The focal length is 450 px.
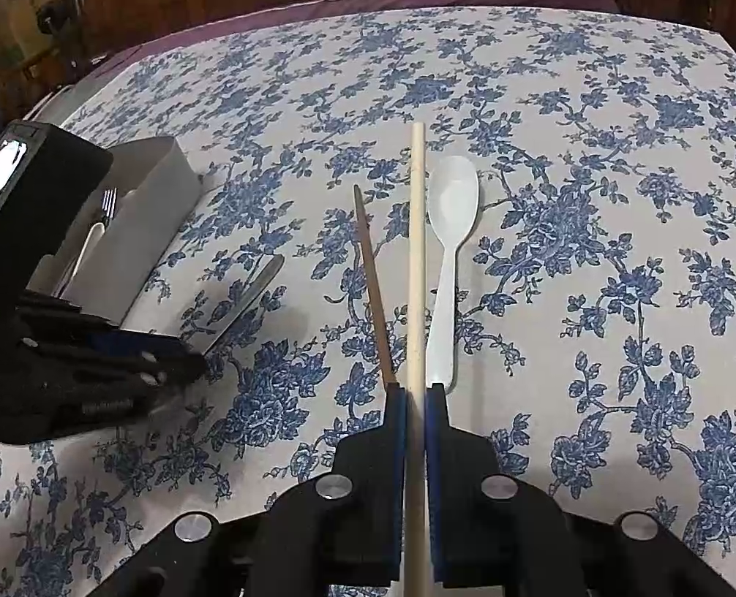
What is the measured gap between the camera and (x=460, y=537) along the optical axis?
7.1 cm

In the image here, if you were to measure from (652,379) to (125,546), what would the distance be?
0.281m

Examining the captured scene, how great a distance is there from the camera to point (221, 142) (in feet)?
1.348

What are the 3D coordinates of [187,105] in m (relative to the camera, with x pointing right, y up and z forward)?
(-0.236, 0.243, 0.507)

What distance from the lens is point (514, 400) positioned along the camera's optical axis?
0.195 m

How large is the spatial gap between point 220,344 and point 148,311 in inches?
3.00

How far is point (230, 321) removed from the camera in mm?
263

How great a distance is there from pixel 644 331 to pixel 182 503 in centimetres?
25.0

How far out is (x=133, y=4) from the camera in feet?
4.472

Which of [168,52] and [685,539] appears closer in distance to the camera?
[685,539]

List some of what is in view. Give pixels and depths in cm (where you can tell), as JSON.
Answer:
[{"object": "grey tray", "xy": [154, 205], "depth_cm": 30.7}, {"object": "blue floral cloth", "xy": [637, 249], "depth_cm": 22.7}, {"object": "pale chopstick", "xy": [415, 249]}]

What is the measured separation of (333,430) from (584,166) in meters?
0.236

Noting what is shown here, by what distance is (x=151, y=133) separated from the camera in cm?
48.4

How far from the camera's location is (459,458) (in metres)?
0.090

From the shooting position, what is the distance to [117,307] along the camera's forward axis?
11.11 inches

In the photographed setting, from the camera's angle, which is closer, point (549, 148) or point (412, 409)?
point (412, 409)

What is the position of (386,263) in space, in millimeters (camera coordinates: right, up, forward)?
(11, 21, 264)

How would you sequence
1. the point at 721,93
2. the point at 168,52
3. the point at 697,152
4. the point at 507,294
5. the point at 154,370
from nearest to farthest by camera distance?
the point at 154,370
the point at 507,294
the point at 697,152
the point at 721,93
the point at 168,52
